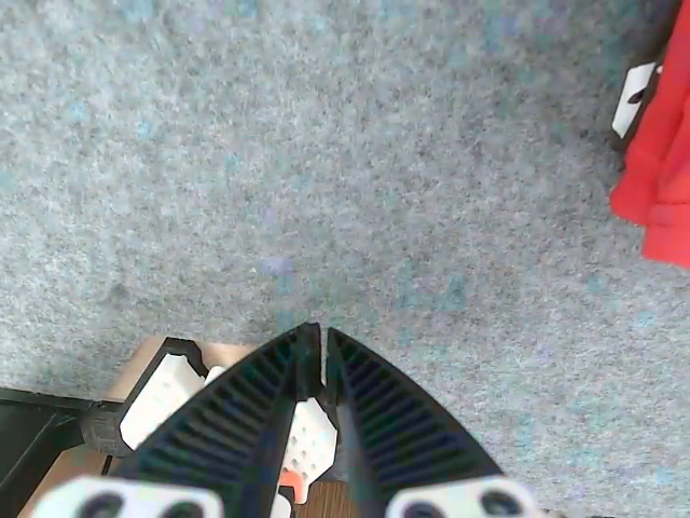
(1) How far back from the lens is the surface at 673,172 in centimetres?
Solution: 14.2cm
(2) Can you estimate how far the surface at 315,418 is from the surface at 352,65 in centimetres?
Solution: 16.8cm
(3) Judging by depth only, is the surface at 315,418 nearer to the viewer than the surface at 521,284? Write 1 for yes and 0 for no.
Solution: 0
